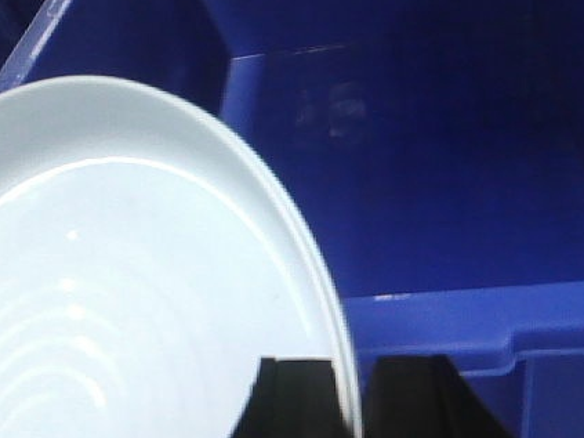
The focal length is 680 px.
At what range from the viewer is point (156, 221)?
15.8 centimetres

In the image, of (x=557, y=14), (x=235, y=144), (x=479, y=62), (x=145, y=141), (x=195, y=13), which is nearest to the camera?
(x=235, y=144)

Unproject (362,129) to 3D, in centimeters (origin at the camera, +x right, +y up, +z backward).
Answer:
(5.6, 7.2, -54.3)

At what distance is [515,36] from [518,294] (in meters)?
0.433

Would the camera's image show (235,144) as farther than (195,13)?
No

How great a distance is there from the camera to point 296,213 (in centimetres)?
12.6

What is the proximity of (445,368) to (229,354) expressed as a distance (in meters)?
0.054

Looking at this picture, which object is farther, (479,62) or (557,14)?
(479,62)

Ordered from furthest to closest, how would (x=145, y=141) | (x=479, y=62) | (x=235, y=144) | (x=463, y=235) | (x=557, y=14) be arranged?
(x=479, y=62) → (x=557, y=14) → (x=463, y=235) → (x=145, y=141) → (x=235, y=144)

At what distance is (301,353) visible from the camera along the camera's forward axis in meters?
0.132

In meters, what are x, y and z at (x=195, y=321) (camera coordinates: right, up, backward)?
(-0.020, -0.022, -0.148)

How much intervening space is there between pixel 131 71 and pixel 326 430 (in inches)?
16.86

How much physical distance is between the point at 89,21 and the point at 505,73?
32.0cm

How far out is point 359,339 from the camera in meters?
0.208

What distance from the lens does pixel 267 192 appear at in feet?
0.428

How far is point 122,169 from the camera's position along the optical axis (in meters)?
0.166

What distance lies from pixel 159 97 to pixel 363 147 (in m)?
0.390

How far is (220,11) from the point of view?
2.048 feet

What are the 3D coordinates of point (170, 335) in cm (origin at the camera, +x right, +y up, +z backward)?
(-2.6, -2.5, -15.0)

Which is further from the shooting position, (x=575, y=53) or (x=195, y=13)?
(x=195, y=13)

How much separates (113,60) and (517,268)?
0.953 feet

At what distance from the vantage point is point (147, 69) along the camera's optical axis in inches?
20.10

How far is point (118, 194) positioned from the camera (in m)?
0.165
